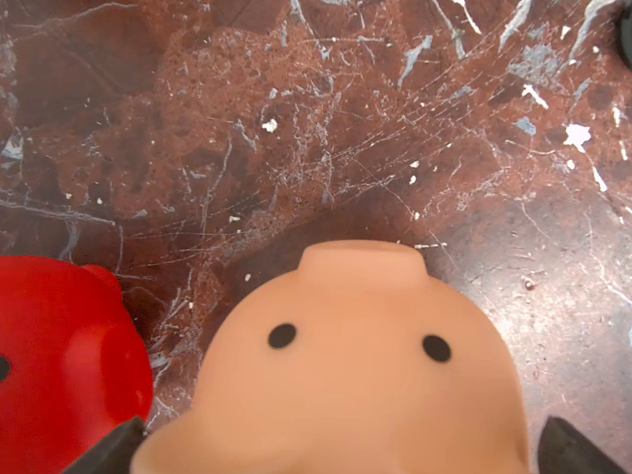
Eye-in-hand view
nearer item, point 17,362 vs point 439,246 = point 17,362
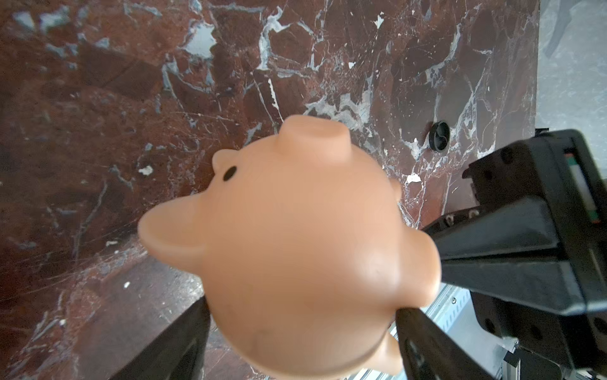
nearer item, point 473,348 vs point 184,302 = point 184,302
